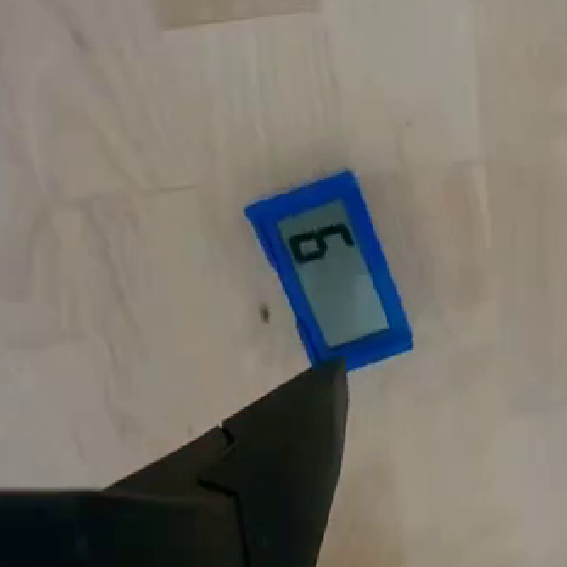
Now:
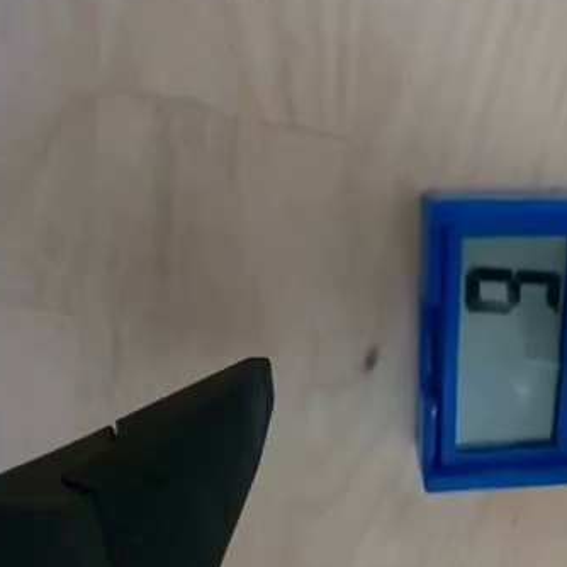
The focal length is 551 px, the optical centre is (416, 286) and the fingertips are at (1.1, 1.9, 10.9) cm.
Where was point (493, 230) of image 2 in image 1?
[290, 212]
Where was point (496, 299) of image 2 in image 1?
[312, 251]
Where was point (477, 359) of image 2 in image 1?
[319, 290]
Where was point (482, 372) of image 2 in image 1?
[325, 297]
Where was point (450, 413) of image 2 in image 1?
[315, 328]
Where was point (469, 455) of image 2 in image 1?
[338, 351]
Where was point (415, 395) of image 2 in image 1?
[296, 326]
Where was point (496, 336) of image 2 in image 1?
[323, 273]
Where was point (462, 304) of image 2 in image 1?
[294, 261]
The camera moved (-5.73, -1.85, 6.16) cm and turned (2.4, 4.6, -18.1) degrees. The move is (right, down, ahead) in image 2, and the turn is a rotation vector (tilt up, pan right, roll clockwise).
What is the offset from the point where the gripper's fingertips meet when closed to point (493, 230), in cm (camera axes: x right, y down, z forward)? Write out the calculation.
Match in image 1: (290, 212)
Lens distortion: small
Corrected for the turn = (290, 212) rotated by (-2.4, -4.6, 18.1) degrees = (270, 191)
Parallax in x = 270 - 493 = -223 px
Pixels from centre = 270 - 416 = -146 px
Depth = (focal length * move right - pixels from centre * move ahead) / parallax = (551 * (-5.73) - (-146) * 6.16) / (-223) = (-3157.23 - (-899.36)) / (-223) = -2257.87 / (-223) = 10.1 cm
Right of the camera = (x - centre x) * depth / focal length = (493 - 416) * 10.1 / 551 = 1.4 cm
Down from the camera = (y - centre y) * depth / focal length = (230 - 286) * 10.1 / 551 = -1.0 cm
From the fingertips = (right, down, depth) - fingertips = (1.4, -1.0, 10.1) - (1.1, 1.9, 10.9) = (0.3, -2.9, -0.8) cm
Between the fingers? no
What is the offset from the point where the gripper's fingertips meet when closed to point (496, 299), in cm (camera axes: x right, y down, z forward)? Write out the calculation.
Match in image 1: (312, 251)
Lens distortion: small
Corrected for the turn = (312, 251) rotated by (-2.4, -4.6, 18.1) degrees = (279, 235)
Parallax in x = 279 - 496 = -217 px
Pixels from centre = 279 - 416 = -137 px
Depth = (focal length * move right - pixels from centre * move ahead) / parallax = (551 * (-5.73) - (-137) * 6.16) / (-217) = (-3157.23 - (-843.92)) / (-217) = -2313.31 / (-217) = 10.7 cm
Right of the camera = (x - centre x) * depth / focal length = (496 - 416) * 10.7 / 551 = 1.6 cm
Down from the camera = (y - centre y) * depth / focal length = (299 - 286) * 10.7 / 551 = 0.3 cm
From the fingertips = (right, down, depth) - fingertips = (1.6, 0.3, 10.7) - (1.1, 1.9, 10.9) = (0.5, -1.6, -0.2) cm
Between the fingers? maybe
